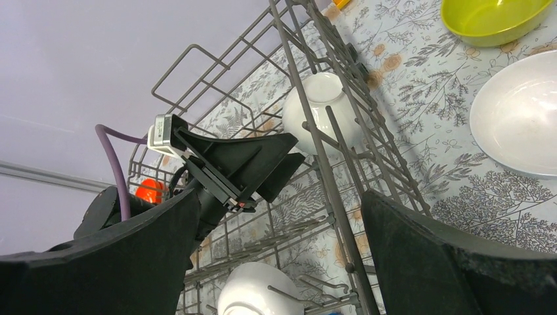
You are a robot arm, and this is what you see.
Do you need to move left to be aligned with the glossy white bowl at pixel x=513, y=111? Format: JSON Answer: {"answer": false}
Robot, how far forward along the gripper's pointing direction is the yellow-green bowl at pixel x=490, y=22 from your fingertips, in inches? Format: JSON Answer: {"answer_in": 10.9}
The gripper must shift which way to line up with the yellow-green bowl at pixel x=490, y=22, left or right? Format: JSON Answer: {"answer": "right"}
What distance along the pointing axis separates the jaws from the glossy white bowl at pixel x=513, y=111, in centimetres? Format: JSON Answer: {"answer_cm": 15.0}
